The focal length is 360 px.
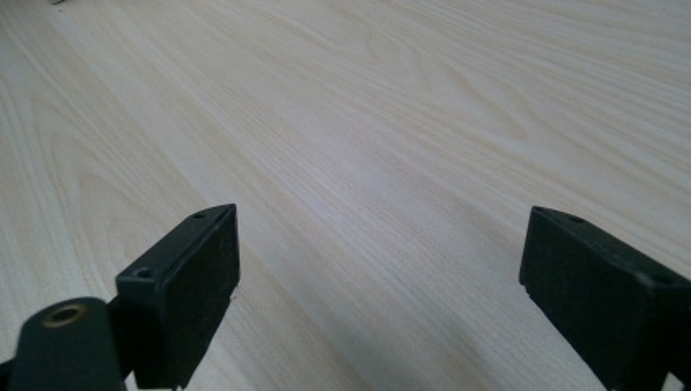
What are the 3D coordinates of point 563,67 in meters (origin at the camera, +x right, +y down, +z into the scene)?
(0.122, -0.072, 0.197)

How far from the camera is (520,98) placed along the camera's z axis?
0.187 metres

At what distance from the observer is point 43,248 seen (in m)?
0.159

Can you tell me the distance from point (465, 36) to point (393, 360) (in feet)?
0.632

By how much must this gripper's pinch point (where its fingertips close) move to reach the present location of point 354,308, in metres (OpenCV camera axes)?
(-0.005, 0.036, 0.021)

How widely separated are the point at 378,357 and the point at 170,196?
0.394 feet

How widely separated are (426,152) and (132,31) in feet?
0.757

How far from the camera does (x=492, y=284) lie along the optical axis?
5.30 inches

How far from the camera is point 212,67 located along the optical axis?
22.2 centimetres

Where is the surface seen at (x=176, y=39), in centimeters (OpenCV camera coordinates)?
(-11.6, -10.7, 24.3)

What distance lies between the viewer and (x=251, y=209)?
162 millimetres

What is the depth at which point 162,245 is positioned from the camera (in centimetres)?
7.3

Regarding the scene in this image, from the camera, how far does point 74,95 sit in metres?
0.218

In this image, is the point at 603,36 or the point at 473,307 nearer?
the point at 473,307

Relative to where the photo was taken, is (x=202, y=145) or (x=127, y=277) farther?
(x=202, y=145)

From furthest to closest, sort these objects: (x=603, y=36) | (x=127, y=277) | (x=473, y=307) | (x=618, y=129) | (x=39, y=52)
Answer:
(x=39, y=52)
(x=603, y=36)
(x=618, y=129)
(x=473, y=307)
(x=127, y=277)

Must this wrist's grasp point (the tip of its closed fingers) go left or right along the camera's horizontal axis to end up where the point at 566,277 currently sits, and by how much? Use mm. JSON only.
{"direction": "right", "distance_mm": 41}

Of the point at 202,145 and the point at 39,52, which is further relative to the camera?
the point at 39,52

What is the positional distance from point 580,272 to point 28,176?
0.243 metres

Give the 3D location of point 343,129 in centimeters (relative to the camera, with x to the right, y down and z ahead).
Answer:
(-0.1, -3.4, 18.4)

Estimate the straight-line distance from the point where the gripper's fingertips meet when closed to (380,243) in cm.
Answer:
3.8

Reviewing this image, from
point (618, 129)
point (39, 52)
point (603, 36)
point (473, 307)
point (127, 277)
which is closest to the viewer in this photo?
point (127, 277)

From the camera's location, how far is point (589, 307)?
0.073m

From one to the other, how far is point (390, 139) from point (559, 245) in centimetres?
10.9

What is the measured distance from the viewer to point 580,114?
0.583ft

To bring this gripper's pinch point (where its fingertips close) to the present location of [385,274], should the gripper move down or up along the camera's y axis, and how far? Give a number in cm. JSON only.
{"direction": "down", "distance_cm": 2.5}

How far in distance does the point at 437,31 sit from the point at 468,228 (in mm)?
141
